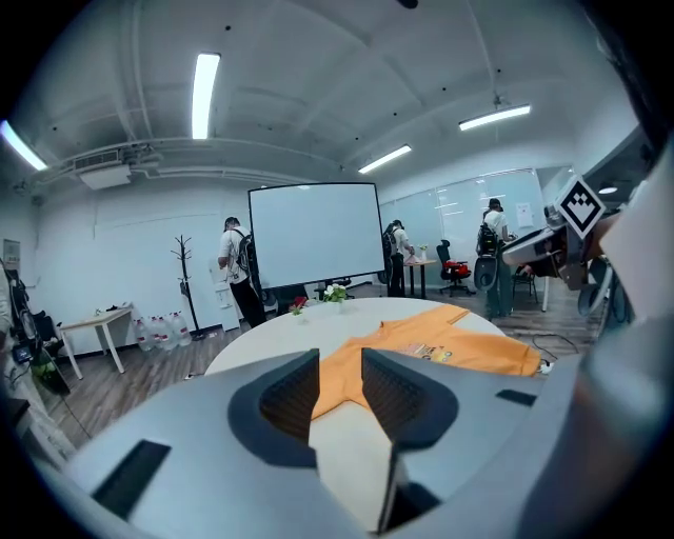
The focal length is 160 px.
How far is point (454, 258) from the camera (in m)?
3.03
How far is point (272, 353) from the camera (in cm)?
48.4
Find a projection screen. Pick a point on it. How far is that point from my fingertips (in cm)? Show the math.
Where the fingertips would meet: at (348, 344), depth ~ 11.0 cm
Projection screen: at (314, 231), depth ~ 134.8 cm
Ahead = object depth - fingertip depth = 134.8 - 11.0 = 123.8 cm
Right of the fingertips ~ -20.9 cm
Down from the fingertips ~ -40.6 cm
Distance = sqrt(ahead**2 + right**2 + down**2) = sqrt(123.8**2 + (-20.9)**2 + (-40.6)**2) = 132.0 cm
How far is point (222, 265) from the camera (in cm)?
160.0
